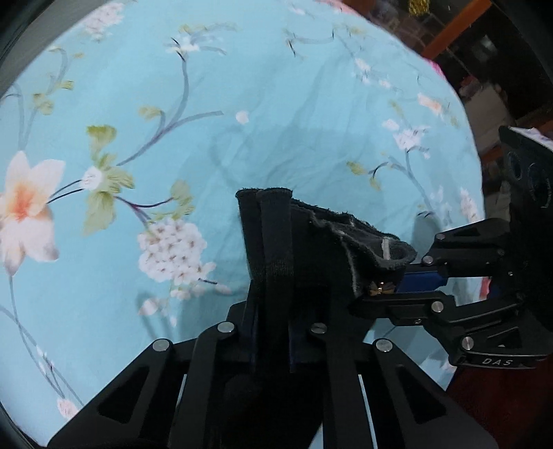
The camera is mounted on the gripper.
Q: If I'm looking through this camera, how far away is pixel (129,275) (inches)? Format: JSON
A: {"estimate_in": 4.2}
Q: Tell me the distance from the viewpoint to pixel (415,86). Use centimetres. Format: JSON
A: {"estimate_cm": 23.0}
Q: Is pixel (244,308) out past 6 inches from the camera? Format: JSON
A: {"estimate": false}
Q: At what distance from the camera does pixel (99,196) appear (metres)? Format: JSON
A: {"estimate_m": 0.106}
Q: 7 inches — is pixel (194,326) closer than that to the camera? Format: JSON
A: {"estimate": true}
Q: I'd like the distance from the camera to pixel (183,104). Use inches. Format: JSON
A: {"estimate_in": 4.7}
